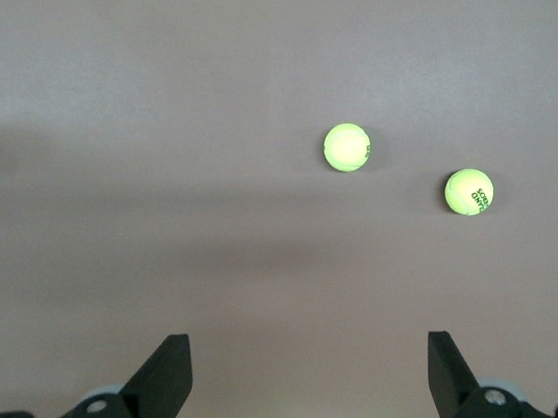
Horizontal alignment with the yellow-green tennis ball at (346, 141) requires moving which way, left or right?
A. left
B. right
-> B. right
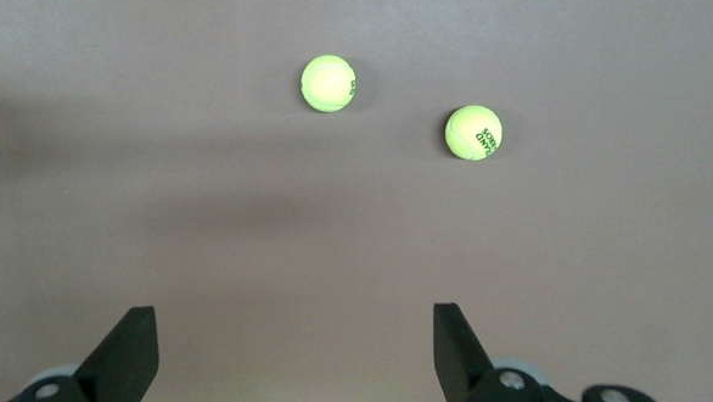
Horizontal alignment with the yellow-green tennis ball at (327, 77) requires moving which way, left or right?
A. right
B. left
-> A. right
